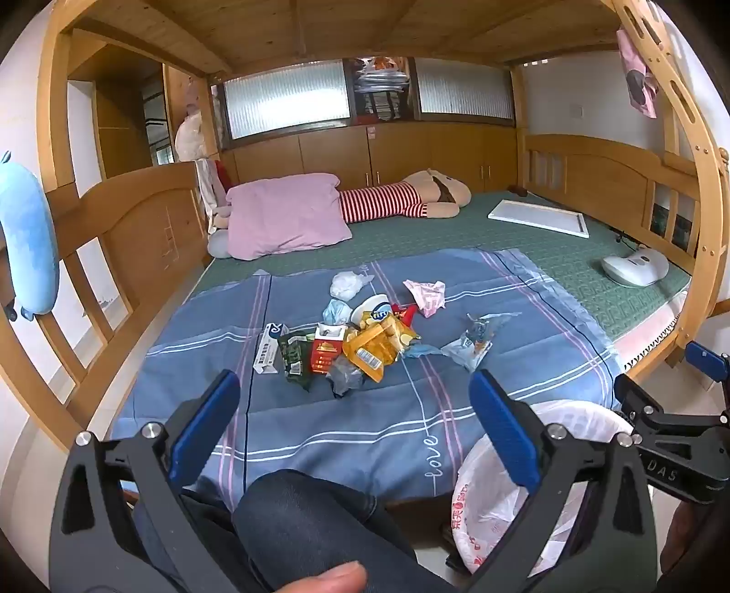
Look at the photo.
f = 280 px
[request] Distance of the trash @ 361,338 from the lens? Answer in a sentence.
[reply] The camera depth at the trash @ 361,338 is 44.9 centimeters.
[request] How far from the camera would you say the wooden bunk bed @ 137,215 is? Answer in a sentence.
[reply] In camera coordinates, the wooden bunk bed @ 137,215 has a depth of 64.5 centimeters.
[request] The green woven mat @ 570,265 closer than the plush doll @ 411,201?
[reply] Yes.
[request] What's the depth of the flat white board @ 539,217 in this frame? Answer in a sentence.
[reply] From where the picture was taken, the flat white board @ 539,217 is about 112.5 centimeters away.
